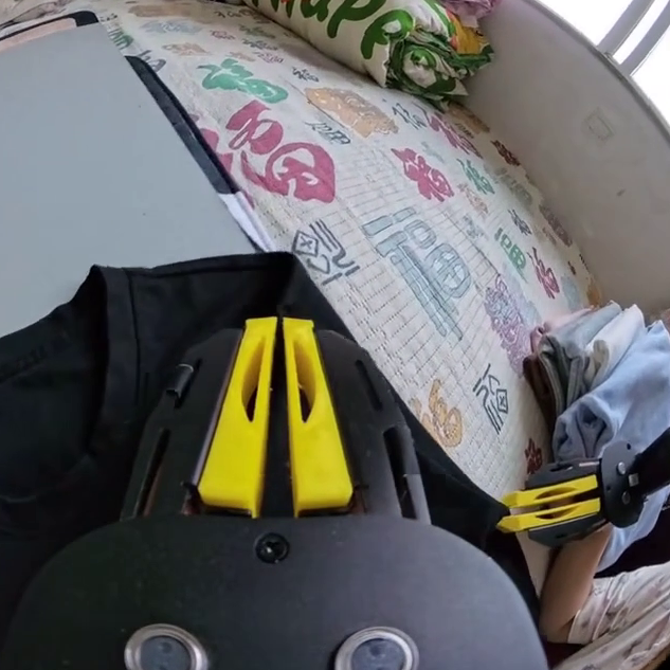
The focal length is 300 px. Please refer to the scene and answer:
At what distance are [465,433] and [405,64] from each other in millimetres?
1120

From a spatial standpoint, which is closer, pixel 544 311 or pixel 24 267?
pixel 24 267

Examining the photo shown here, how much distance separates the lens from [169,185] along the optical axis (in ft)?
0.967

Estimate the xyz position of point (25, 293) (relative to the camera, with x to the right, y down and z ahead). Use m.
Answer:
(-0.295, -0.036, 0.182)

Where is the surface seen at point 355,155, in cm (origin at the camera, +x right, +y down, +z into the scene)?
(5.1, -34.8, 52.1)

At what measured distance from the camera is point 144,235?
0.852ft

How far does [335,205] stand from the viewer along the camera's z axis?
426 millimetres

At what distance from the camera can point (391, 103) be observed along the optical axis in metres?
0.779

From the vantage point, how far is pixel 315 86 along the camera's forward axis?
61.0cm

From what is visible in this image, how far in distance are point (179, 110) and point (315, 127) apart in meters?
0.268

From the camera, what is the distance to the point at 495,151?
1.068 meters

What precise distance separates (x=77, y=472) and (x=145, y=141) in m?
0.415

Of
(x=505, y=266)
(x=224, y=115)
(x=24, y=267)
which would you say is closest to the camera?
(x=24, y=267)

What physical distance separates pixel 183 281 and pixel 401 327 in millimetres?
272

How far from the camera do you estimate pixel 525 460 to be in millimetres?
433

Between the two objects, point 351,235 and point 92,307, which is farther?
point 351,235

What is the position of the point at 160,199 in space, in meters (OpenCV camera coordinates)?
(-0.199, -0.158, 0.282)

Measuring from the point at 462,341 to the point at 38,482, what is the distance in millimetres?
533

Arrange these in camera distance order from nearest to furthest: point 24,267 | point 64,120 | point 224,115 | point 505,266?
point 24,267
point 64,120
point 224,115
point 505,266

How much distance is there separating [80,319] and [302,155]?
420 mm

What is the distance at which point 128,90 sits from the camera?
0.322 metres

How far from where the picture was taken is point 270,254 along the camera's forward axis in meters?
0.310

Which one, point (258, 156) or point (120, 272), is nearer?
point (120, 272)
